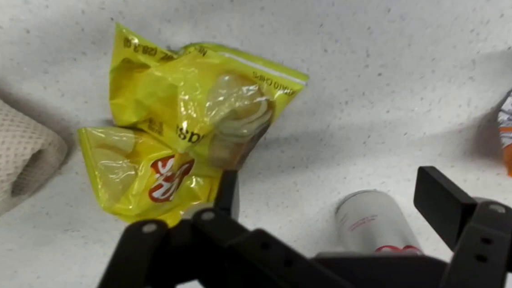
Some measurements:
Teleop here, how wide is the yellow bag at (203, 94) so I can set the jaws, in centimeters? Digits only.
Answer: 7.2
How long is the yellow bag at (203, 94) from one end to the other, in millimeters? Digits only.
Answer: 110
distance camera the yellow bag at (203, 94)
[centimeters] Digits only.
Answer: 19.7
